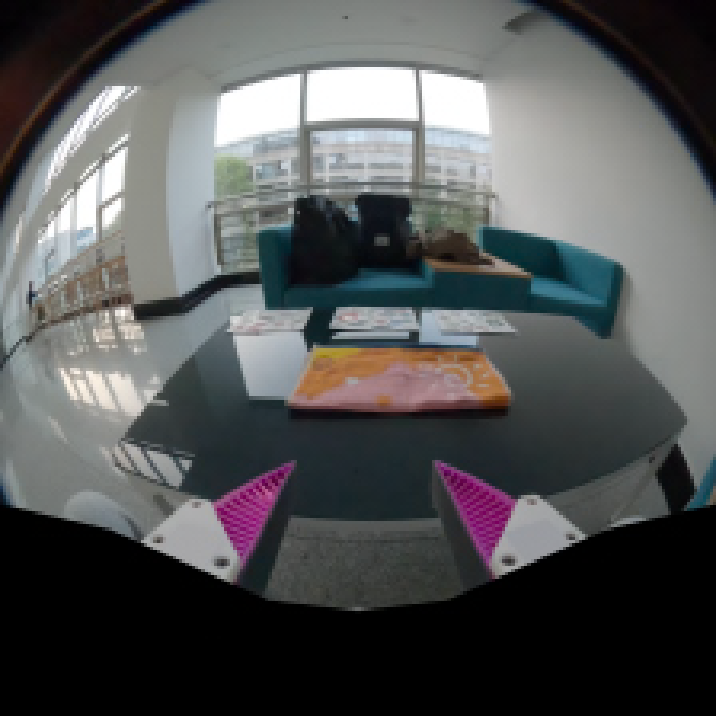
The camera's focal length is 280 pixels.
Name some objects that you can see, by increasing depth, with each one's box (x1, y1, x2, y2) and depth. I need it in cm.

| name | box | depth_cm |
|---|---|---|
| folded orange towel | [288, 348, 511, 412] | 44.8 |
| black backpack | [291, 195, 358, 284] | 103.0 |
| teal sofa | [256, 224, 527, 310] | 107.2 |
| brown bag | [419, 227, 492, 265] | 108.5 |
| teal sofa | [476, 227, 623, 336] | 134.1 |
| black backpack | [355, 195, 412, 268] | 134.8 |

